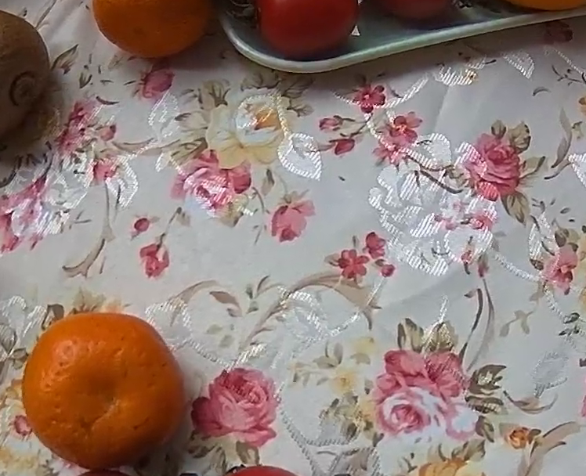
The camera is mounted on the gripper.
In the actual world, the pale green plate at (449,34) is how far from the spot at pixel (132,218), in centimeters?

About 12.5 cm apart.

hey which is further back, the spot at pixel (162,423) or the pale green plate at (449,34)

Looks like the pale green plate at (449,34).

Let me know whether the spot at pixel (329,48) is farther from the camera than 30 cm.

no

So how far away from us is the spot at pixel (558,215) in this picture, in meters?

Maybe 0.180 m.

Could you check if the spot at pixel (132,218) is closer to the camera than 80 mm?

no

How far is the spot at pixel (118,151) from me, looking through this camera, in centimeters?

19.1 cm or so.

